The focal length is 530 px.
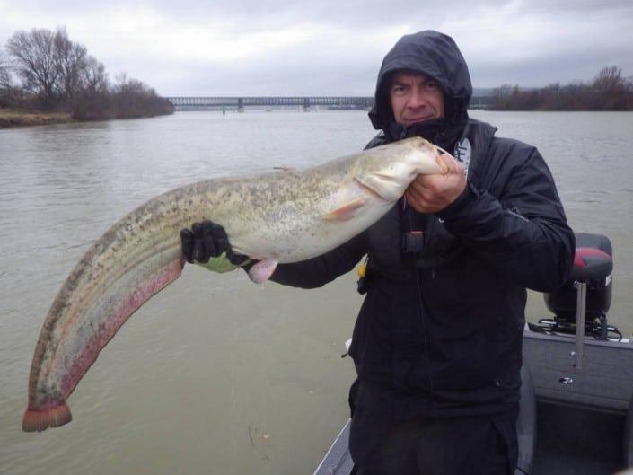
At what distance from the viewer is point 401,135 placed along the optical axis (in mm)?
2693

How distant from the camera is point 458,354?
2.31 meters

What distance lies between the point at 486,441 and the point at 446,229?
96cm

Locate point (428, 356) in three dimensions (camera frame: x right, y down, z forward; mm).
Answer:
(498, 530, 2359)

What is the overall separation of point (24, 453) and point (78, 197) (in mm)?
11443

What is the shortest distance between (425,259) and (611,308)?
536cm

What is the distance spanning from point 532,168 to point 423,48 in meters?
0.77

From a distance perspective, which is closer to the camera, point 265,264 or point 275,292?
point 265,264

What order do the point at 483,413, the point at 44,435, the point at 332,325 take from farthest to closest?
the point at 332,325, the point at 44,435, the point at 483,413

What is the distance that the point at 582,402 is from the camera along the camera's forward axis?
3.02 meters

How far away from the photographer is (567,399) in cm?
305

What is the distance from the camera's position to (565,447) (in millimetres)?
3145

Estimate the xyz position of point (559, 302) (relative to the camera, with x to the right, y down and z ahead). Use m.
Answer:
(1.81, 0.48, 3.96)

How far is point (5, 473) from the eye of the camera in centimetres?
400

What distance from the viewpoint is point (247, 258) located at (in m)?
2.81

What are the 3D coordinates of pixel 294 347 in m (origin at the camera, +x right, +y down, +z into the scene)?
(-0.23, 1.20, 5.76)

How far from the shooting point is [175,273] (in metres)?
2.82

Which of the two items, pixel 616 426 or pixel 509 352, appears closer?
pixel 509 352

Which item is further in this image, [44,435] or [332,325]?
[332,325]

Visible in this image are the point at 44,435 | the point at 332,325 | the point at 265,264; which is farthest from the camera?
the point at 332,325

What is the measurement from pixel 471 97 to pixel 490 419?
1515 millimetres

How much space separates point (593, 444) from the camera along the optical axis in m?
3.05

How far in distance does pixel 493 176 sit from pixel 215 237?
1.36m
